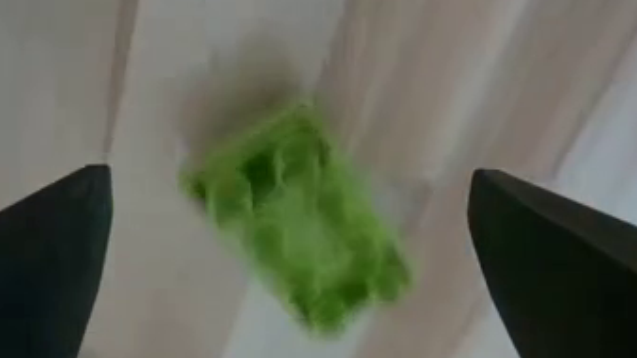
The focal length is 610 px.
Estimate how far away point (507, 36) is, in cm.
14.7
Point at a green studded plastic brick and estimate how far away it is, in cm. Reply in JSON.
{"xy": [276, 187], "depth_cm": 13.2}
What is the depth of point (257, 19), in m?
0.134
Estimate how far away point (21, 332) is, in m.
0.072
